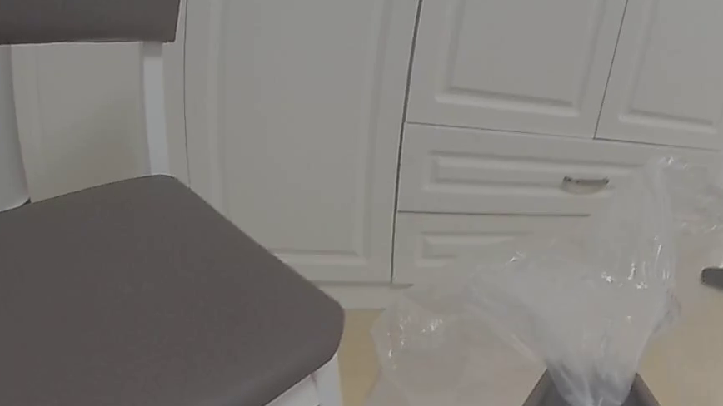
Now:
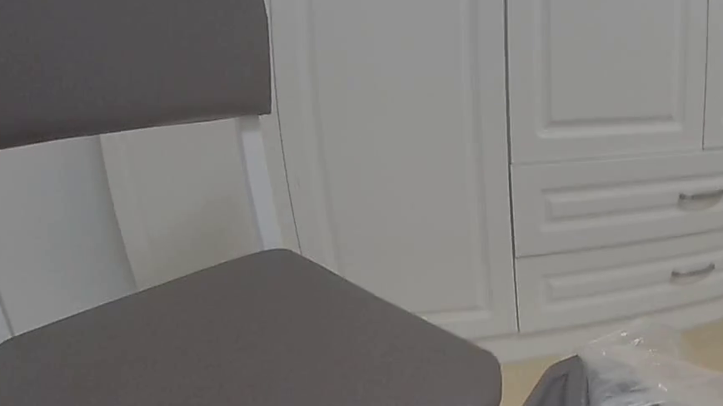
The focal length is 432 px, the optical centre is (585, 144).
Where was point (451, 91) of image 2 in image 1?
[357, 41]
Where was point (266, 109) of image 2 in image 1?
[171, 37]
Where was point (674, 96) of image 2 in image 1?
[574, 84]
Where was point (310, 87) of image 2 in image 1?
[221, 14]
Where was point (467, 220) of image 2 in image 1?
[354, 168]
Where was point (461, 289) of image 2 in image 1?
[340, 234]
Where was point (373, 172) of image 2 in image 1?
[270, 108]
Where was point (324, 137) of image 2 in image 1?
[227, 66]
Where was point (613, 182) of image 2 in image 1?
[501, 155]
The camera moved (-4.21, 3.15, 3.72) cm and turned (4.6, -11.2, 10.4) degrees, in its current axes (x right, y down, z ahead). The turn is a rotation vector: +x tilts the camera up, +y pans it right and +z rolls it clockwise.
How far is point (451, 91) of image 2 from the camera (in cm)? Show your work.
Match in image 1: (357, 41)
Lens distortion: too large to triangulate
Depth ~ 71.3 cm
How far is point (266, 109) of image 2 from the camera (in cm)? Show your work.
Match in image 1: (171, 37)
Lens distortion: too large to triangulate
Depth ~ 43.7 cm
